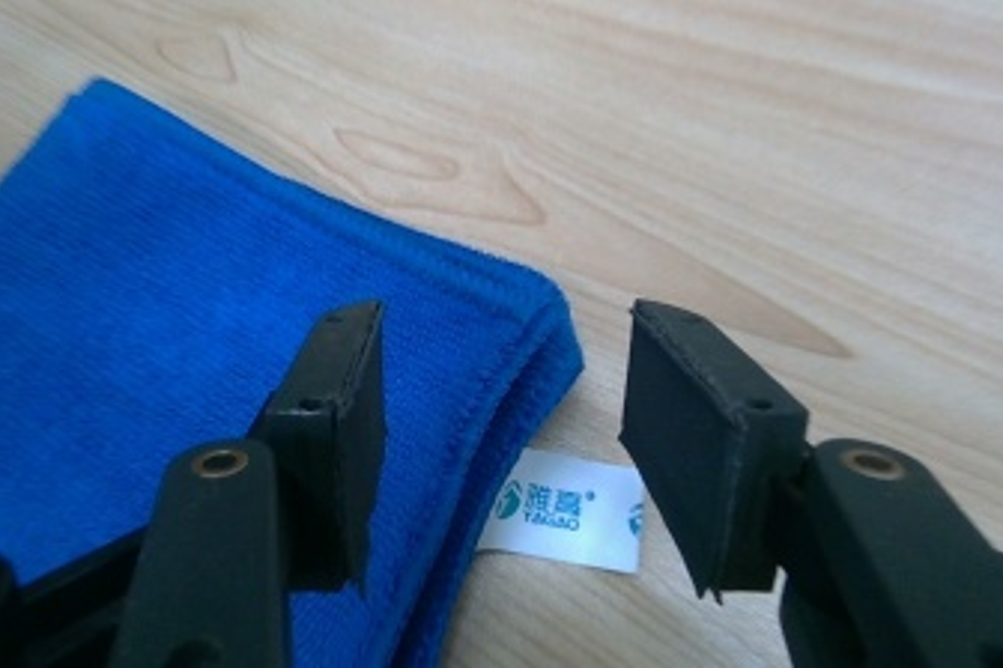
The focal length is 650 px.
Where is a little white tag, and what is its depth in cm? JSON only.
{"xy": [565, 517], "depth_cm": 12.9}
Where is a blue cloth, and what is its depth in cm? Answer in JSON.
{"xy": [82, 347], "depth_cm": 14.8}
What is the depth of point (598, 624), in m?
0.121
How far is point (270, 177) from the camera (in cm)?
15.7
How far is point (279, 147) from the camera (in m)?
0.174
